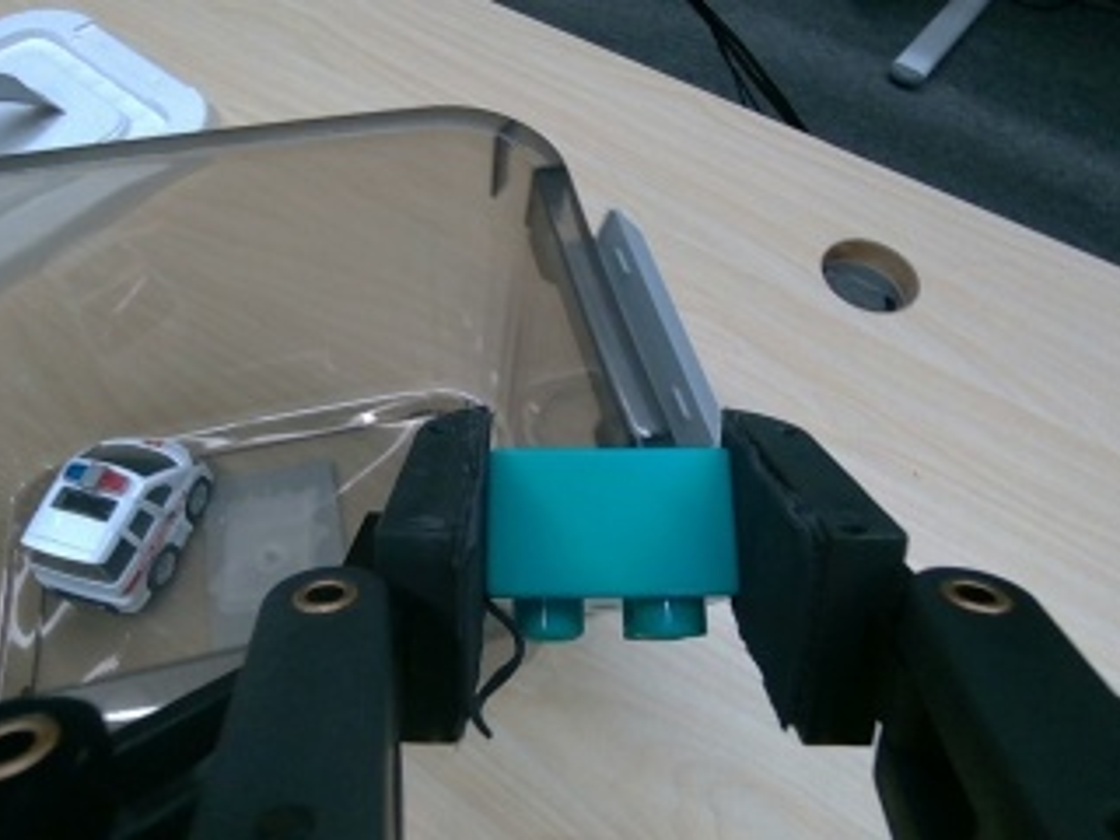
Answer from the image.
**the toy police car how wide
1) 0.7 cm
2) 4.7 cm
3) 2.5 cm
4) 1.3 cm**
2

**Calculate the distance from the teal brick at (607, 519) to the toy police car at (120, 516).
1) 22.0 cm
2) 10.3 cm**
1

